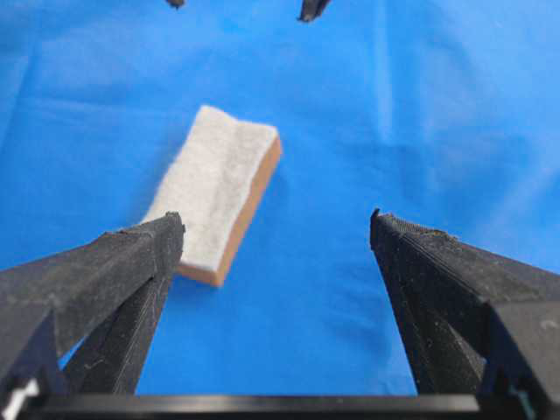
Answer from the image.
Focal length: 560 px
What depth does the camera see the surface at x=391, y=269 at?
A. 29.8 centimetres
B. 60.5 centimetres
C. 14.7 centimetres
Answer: C.
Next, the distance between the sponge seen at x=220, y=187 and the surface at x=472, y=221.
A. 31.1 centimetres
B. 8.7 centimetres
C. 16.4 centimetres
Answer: C.
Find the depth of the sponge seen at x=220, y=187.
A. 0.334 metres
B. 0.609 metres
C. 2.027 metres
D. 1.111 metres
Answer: A.
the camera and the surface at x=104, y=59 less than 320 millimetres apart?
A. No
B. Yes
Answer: A.
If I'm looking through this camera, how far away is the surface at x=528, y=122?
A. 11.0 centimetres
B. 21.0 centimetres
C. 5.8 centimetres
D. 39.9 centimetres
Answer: D.
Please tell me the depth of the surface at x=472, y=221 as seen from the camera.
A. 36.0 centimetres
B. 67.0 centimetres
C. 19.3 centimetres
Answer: A.
